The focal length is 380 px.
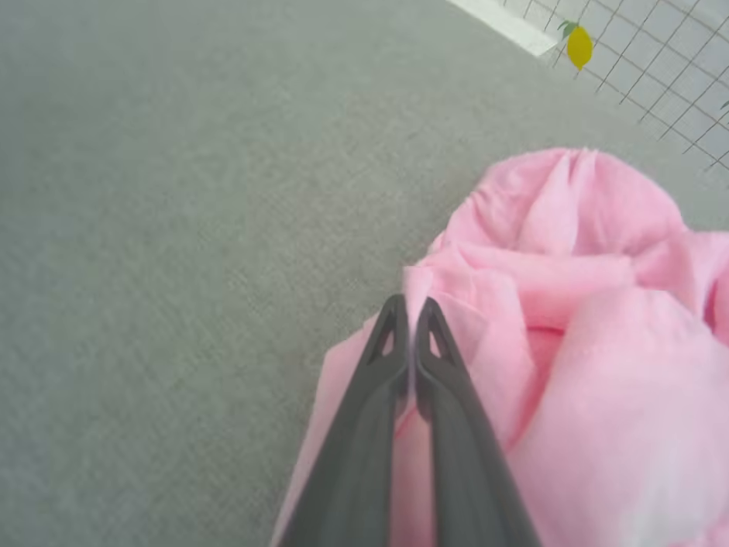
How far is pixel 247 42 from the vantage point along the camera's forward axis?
232 mm

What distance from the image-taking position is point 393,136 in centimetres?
20.8

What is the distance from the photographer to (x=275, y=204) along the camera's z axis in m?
0.180

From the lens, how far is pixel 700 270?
0.407 ft

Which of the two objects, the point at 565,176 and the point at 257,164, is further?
the point at 257,164

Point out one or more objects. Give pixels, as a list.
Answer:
- garment (596, 318)

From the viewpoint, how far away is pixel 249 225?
17.4 cm

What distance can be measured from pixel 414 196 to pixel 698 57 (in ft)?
2.166

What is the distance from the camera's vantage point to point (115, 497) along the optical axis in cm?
13.1

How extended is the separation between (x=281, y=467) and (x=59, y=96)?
21.4cm

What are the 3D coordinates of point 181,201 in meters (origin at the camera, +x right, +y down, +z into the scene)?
(-0.081, -0.033, 0.178)

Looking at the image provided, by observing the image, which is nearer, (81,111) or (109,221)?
(109,221)

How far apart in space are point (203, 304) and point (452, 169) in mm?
137

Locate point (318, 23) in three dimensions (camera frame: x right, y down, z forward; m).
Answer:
(-0.030, -0.164, 0.250)

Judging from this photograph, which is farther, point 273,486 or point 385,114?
point 385,114

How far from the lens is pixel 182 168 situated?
18.6cm

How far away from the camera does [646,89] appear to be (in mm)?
604

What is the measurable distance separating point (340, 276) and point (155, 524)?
0.106 metres
